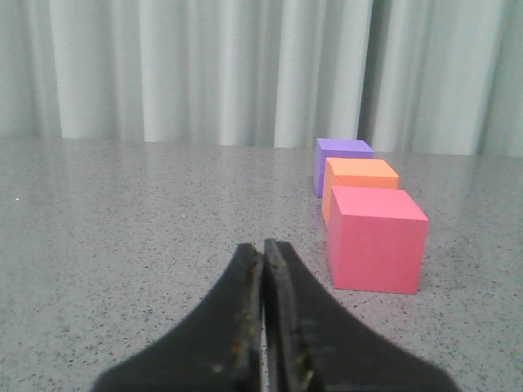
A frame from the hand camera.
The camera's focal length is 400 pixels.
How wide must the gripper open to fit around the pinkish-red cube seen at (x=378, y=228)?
Approximately 7.2 cm.

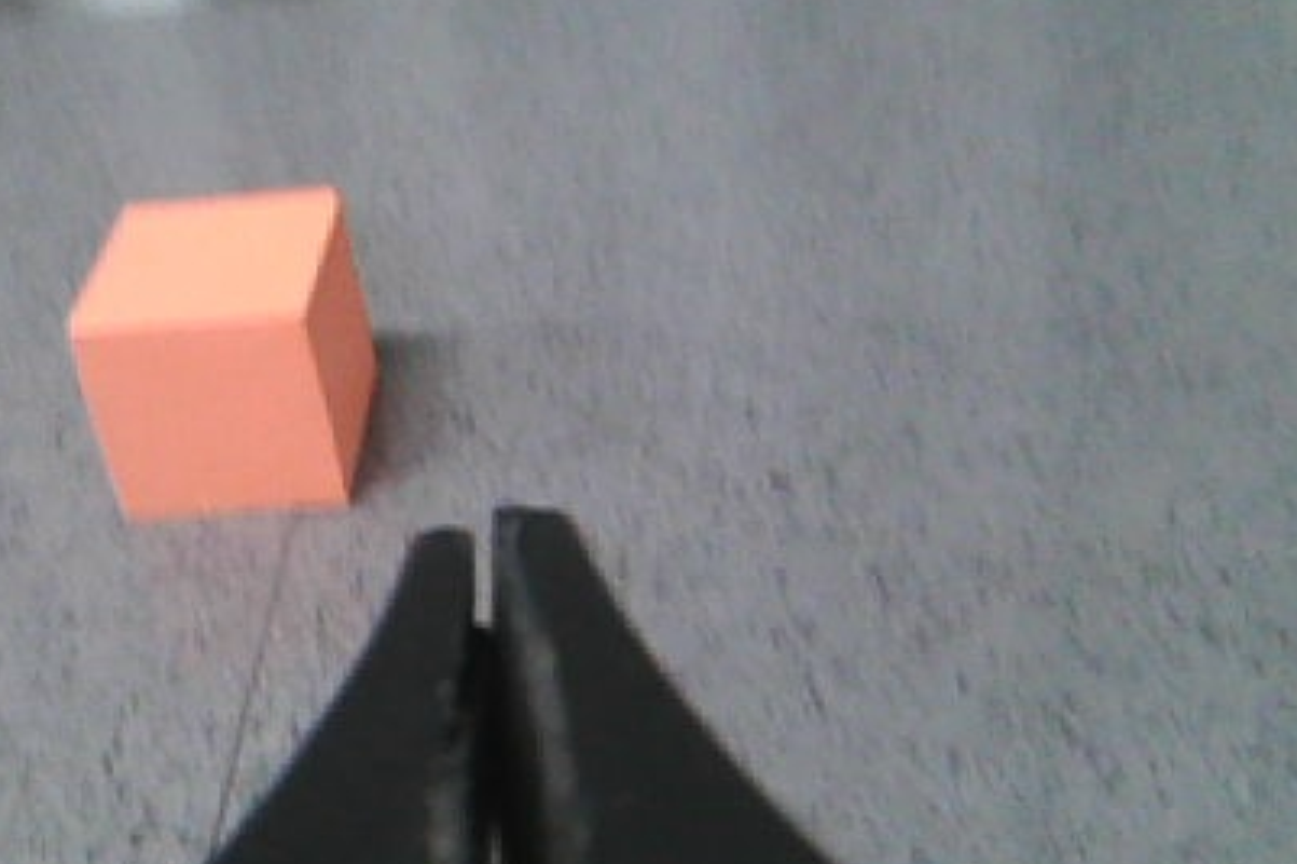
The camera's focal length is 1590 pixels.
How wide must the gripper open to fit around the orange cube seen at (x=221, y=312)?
Approximately 7.9 cm.

